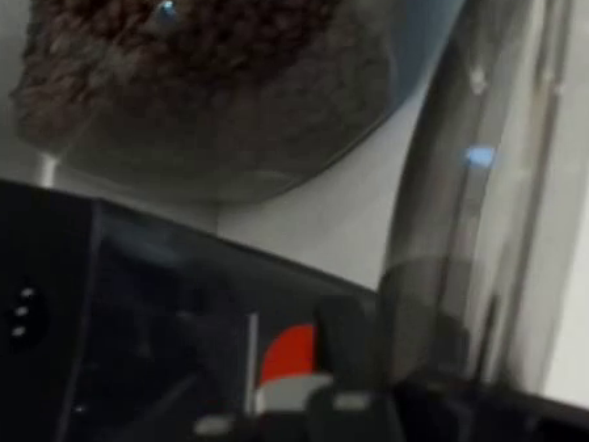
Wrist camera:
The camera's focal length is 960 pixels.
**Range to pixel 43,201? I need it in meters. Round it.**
0.27

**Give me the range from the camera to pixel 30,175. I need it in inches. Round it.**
20

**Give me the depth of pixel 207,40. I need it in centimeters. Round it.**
40

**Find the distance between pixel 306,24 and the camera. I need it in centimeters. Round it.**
40

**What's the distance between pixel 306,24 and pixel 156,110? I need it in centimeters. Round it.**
8

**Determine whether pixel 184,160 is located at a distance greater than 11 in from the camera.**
Yes.

